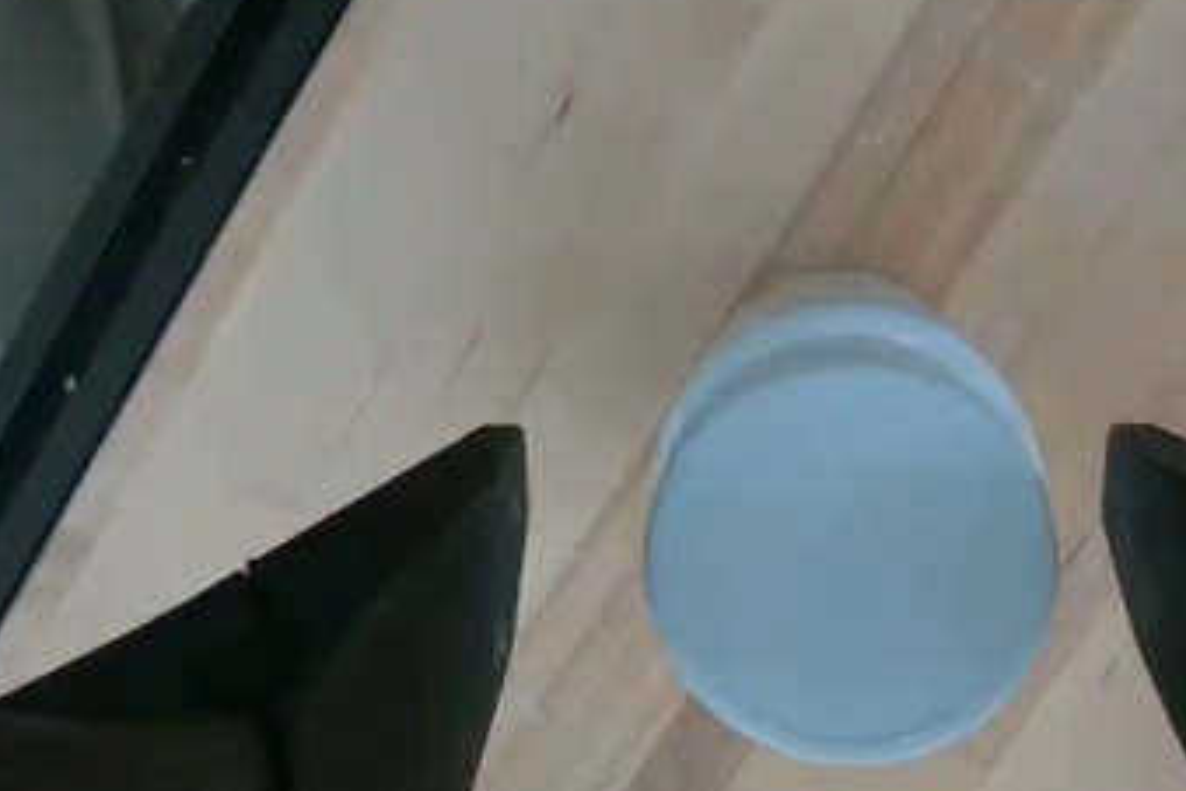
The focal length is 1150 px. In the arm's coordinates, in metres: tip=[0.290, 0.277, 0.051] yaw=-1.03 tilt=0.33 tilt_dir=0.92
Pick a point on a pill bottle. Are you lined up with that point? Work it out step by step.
Pill bottle: at (848, 565)
Spot straight below the gripper: (844, 488)
Error right in the picture ≈ 0.001 m
Error up in the picture ≈ -0.004 m
Picture right, in the arm's axes = (cos(yaw), sin(yaw)) = (cos(-1.03), sin(-1.03)) = (0.515, -0.857)
Picture up, in the arm's axes = (-sin(yaw), cos(yaw)) = (0.857, 0.515)
Move = error right · picture right + error up · picture up = 0.001 · (0.515, -0.857) + (-0.004) · (0.857, 0.515) = (-0.003, -0.003) m
New position = tip + move = (0.290, 0.277) + (-0.003, -0.003) = (0.287, 0.274) m
Length of the move = √((-0.003)² + (-0.003)²) = 0.004 m
Lined up (within 0.02 m)? 0.004 < 0.02, so yes
